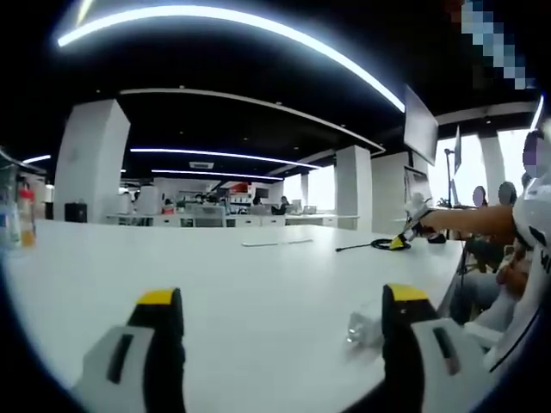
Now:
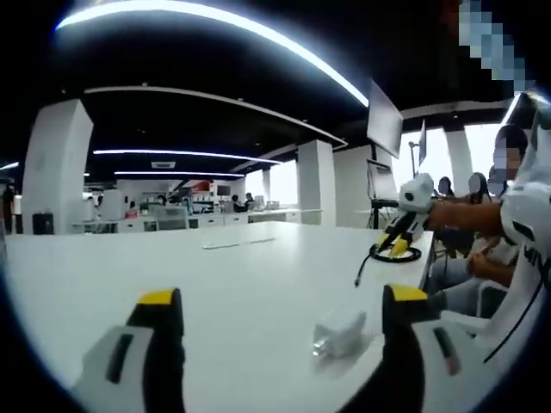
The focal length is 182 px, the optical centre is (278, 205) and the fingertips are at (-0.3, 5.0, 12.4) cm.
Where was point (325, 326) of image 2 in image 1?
[361, 314]
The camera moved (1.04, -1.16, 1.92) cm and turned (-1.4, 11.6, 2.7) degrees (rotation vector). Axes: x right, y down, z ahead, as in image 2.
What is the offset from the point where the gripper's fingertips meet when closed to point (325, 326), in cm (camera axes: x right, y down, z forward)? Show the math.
Same point in image 1: (361, 314)
Lens distortion: large, but it has little effect on this depth
Corrected for the turn = (361, 314) rotated by (1.4, -11.6, -2.7) degrees = (323, 298)
Shift in y = 298 - 326 = -28 px
Pixels from centre = 298 - 205 = 93 px
Depth = (focal length * move down - pixels from centre * move ahead) / shift = (182 * (-1.16) - 93 * 1.92) / (-28) = (-211.12 - 178.56) / (-28) = -389.68 / (-28) = 13.9 cm
Right of the camera: about 4.3 cm
Down from the camera: about 11.3 cm
Offset = (right, down, depth) - fingertips = (4.3, 11.3, 13.9) - (-0.3, 5.0, 12.4) = (4.6, 6.3, 1.5) cm
If I closed now, would that point be between the fingertips? no
